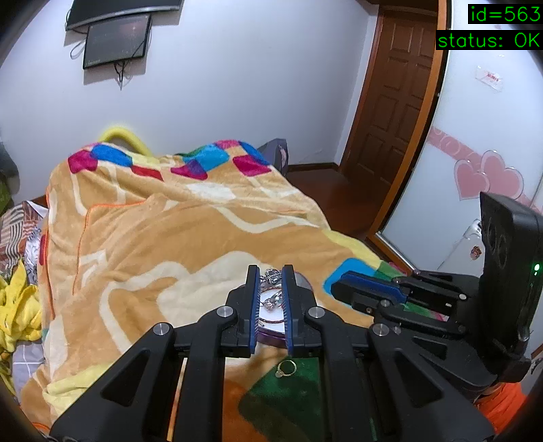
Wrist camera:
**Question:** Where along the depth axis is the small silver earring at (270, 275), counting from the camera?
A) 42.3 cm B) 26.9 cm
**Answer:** B) 26.9 cm

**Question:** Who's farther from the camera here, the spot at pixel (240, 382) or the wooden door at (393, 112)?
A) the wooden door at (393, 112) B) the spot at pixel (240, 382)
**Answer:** A) the wooden door at (393, 112)

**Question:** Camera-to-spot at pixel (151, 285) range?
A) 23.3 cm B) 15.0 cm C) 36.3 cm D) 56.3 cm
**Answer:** A) 23.3 cm

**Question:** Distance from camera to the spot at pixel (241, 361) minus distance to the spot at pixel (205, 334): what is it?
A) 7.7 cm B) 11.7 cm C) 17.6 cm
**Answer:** B) 11.7 cm

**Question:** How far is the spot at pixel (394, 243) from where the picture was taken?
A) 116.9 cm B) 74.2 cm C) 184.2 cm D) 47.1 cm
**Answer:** A) 116.9 cm

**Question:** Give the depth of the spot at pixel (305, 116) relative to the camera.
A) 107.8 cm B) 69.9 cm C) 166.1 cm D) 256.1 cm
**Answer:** C) 166.1 cm

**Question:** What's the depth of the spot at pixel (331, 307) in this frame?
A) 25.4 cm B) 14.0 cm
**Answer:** A) 25.4 cm

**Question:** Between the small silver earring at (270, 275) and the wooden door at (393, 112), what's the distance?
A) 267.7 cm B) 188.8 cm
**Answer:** B) 188.8 cm

